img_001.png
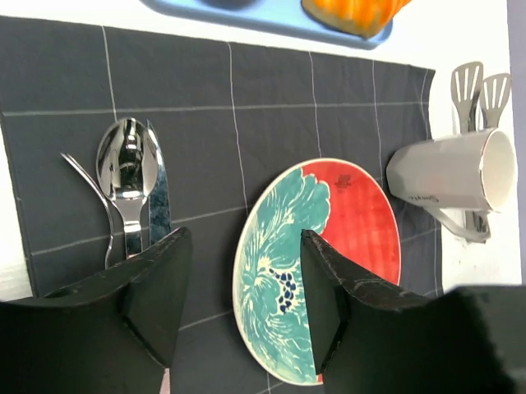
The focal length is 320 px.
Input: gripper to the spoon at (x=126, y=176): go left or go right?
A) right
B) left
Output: B) left
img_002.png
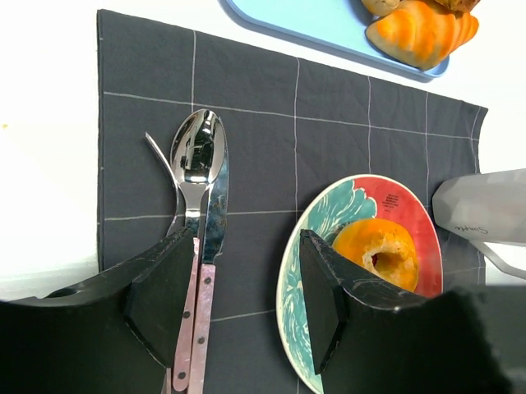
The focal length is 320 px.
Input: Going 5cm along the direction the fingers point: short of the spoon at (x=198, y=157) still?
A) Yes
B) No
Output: A) Yes
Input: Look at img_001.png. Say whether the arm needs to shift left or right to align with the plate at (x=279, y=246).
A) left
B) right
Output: B) right
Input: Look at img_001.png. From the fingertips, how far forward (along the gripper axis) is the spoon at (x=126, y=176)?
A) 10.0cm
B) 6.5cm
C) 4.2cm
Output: B) 6.5cm
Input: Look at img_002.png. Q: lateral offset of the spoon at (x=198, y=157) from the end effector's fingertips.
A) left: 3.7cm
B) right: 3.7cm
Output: A) left: 3.7cm
